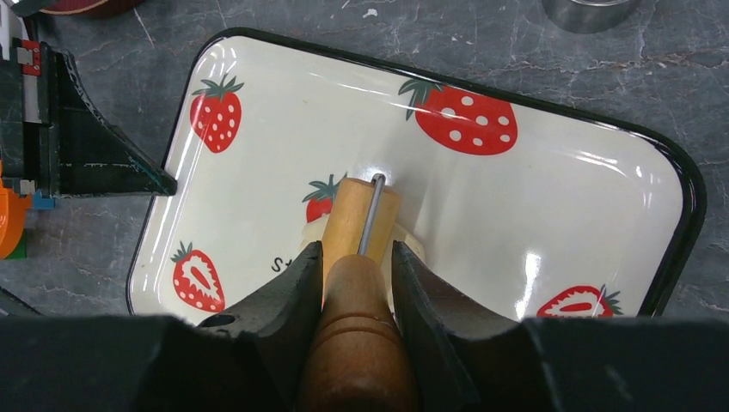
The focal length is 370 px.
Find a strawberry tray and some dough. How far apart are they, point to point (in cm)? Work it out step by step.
Strawberry tray: pixel (553, 193), depth ≈ 22.3 cm
Dough: pixel (312, 232), depth ≈ 27.5 cm
Gap across the image ≈ 15.4 cm
Depth gap = 27.5 − 22.3 = 5.2 cm
Total distance = √(gap across the image² + depth gap²) = √(15.4² + 5.2²) = 16.3 cm
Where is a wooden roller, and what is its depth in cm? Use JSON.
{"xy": [358, 378], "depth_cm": 7.6}
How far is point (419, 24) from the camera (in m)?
0.256
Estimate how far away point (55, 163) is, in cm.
24.7
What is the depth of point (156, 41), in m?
0.336
